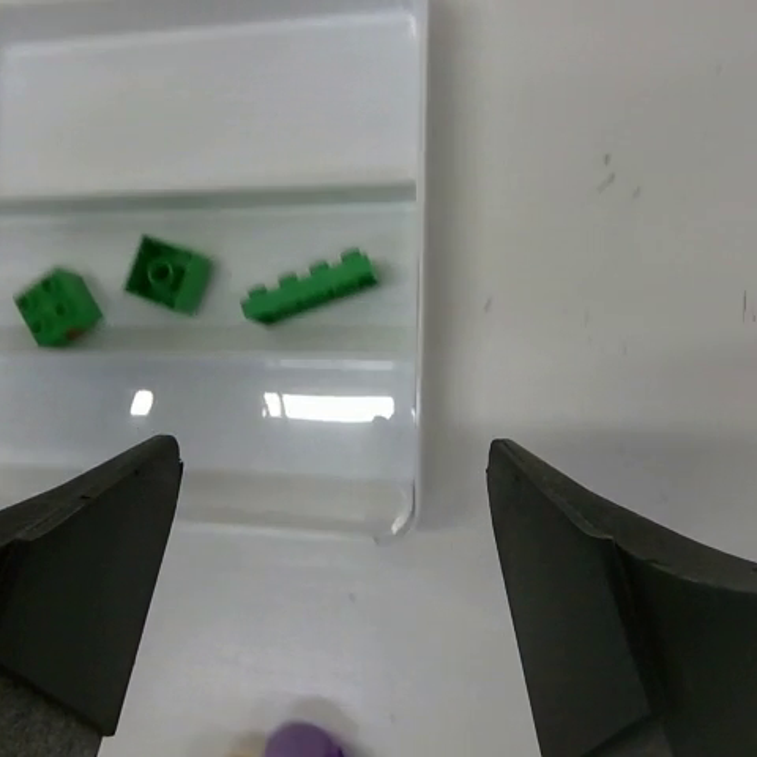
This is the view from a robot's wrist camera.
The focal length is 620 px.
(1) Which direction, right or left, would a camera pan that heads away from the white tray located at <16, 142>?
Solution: right
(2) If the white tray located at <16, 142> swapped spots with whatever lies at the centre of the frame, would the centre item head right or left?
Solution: left
